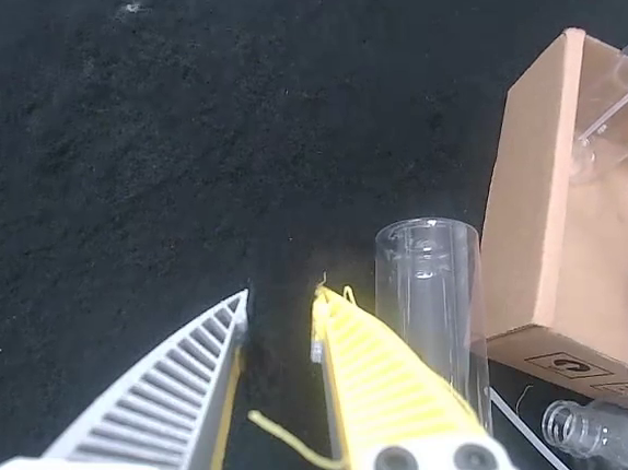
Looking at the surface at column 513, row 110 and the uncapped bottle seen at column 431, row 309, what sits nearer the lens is the uncapped bottle seen at column 431, row 309.
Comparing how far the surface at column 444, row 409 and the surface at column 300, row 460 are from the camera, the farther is the surface at column 300, row 460.
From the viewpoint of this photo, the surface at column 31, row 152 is 20 centimetres away.
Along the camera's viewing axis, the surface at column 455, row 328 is 18 centimetres out.
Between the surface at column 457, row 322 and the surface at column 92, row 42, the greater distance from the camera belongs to the surface at column 92, row 42.
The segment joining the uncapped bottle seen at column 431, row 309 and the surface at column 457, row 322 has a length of 1 centimetre.
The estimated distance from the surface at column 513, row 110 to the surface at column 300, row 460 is 20 centimetres.
